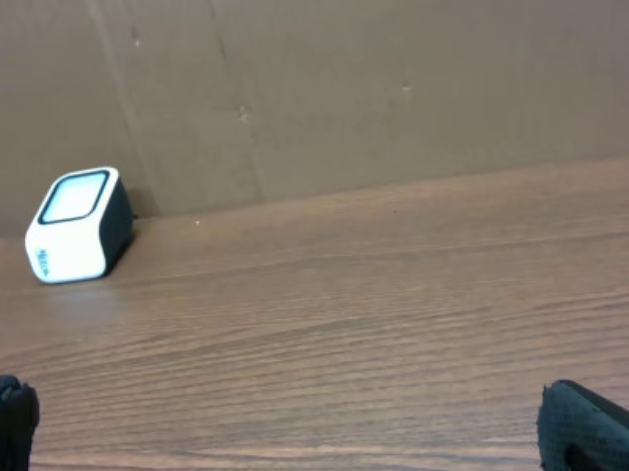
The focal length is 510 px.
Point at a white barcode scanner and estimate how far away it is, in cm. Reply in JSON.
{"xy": [79, 234], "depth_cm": 54.3}
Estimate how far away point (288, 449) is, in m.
0.308
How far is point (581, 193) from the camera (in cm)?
51.0
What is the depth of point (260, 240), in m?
0.564
